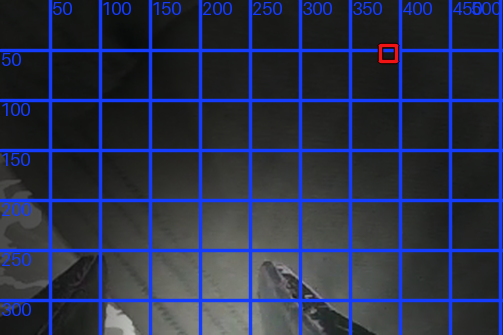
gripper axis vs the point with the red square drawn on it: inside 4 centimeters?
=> no
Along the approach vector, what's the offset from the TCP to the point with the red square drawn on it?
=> approximately 4.9 centimeters
